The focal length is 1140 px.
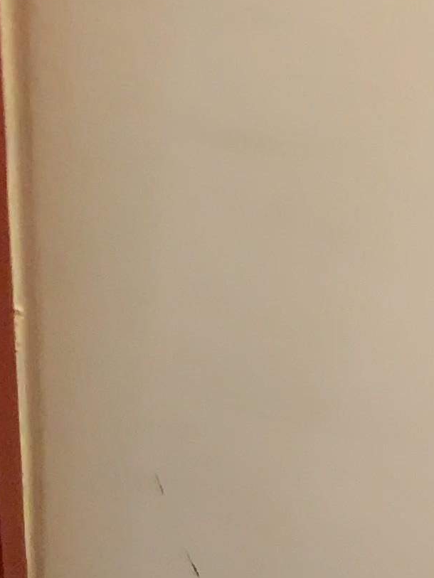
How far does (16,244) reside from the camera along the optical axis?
40 cm

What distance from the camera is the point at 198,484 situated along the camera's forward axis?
0.47 m

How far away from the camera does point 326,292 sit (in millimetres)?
380

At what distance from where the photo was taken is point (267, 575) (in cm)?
50

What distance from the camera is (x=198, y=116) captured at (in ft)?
1.12

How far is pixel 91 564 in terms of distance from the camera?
0.54 metres

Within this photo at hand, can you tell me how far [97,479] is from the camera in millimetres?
487

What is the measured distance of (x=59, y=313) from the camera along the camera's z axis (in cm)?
42
